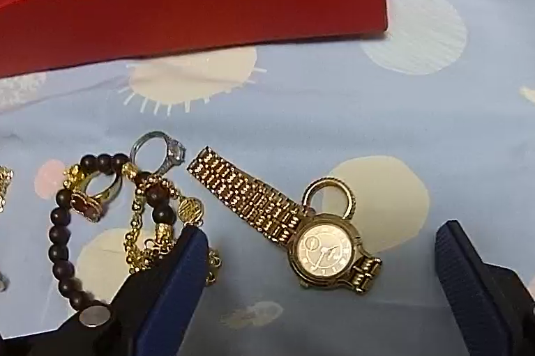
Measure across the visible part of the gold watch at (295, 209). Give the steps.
True span ≈ 2.8 cm
Endpoints: (268, 238), (328, 177)
Apparent span = √((328 - 268)² + (238 - 177)²) = 86 px
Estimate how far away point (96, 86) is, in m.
0.180
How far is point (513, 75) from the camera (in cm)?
15.3
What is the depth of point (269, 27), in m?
0.169
